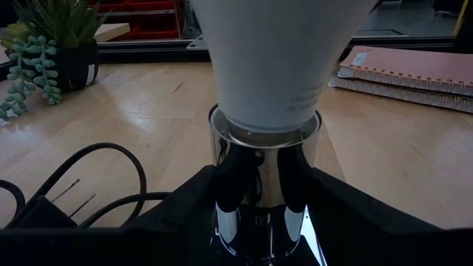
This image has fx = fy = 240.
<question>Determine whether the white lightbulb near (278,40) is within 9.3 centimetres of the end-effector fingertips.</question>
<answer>yes</answer>
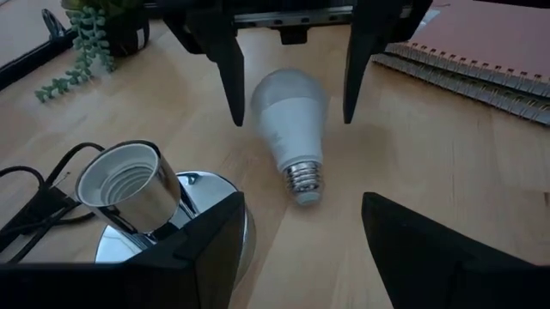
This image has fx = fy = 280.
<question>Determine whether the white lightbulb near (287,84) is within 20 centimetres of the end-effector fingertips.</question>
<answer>yes</answer>
